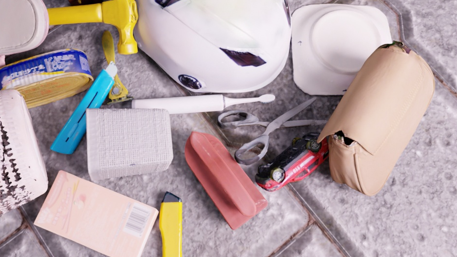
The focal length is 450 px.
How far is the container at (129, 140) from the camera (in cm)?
63.7
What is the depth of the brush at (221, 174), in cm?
63.5
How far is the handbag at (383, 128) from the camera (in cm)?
62.4
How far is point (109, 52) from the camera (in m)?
0.701
